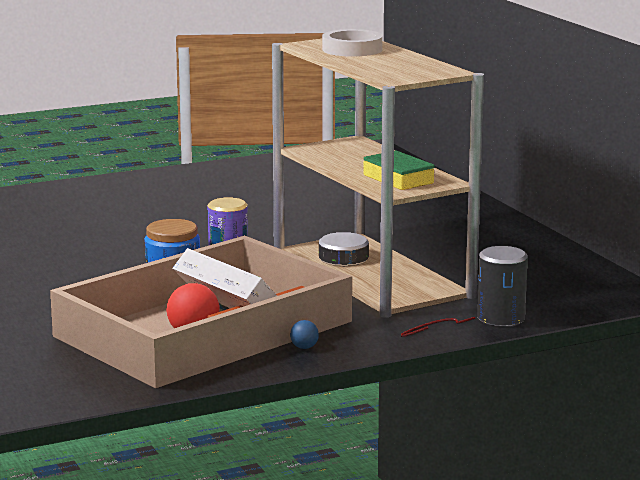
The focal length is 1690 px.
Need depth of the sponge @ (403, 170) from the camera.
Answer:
Its depth is about 2.6 meters.
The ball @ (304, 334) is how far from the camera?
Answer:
Roughly 2.5 meters.
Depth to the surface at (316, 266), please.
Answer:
Close to 2.6 meters.
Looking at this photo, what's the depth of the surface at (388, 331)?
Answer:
The depth is 2.6 meters.
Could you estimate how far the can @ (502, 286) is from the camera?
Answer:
The can @ (502, 286) sits about 2.6 meters away.
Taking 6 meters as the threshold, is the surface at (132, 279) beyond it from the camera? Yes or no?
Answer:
No
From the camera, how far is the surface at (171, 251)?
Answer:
The depth is 2.7 meters.
